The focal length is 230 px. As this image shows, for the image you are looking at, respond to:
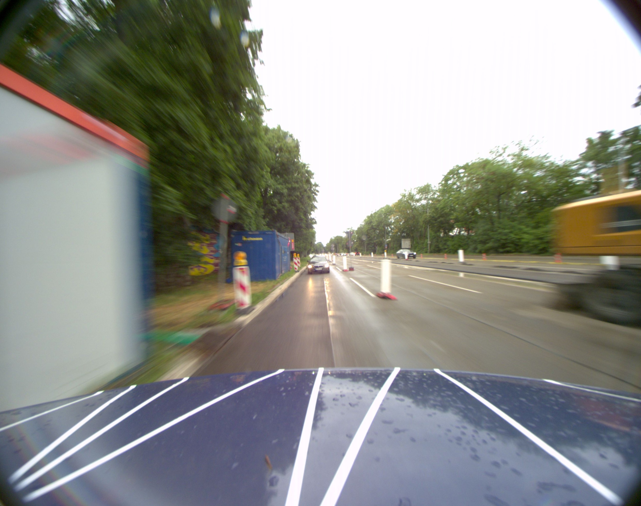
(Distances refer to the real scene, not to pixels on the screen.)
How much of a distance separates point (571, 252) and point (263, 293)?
874cm

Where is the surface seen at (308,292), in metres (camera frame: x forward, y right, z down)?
(9.91, -0.59, 1.63)

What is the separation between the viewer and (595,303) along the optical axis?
437cm

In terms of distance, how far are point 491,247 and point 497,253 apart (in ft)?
4.85

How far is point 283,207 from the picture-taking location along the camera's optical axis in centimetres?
2832

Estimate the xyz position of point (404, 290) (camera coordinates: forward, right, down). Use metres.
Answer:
(9.32, 3.43, 1.44)

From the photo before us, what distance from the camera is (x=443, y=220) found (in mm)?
42174

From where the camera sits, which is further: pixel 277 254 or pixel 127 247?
pixel 277 254

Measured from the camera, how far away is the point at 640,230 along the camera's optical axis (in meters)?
3.75

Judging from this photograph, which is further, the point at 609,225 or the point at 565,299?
the point at 565,299

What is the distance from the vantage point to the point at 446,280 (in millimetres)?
11507

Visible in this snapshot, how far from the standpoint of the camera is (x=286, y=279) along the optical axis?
14067 millimetres

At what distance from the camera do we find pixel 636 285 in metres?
3.84

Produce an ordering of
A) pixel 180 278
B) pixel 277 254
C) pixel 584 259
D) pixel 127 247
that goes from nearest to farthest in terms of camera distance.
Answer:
pixel 127 247
pixel 584 259
pixel 180 278
pixel 277 254

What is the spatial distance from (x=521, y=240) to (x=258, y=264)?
106ft

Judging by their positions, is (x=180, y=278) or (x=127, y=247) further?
(x=180, y=278)

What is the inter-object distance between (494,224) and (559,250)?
35111mm

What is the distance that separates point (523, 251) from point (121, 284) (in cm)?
3642

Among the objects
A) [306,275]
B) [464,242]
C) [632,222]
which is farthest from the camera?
[464,242]

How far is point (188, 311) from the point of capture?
258 inches

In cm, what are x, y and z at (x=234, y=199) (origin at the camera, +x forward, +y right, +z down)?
(804, -312, -200)

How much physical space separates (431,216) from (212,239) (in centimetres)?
3979

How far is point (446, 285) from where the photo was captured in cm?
996
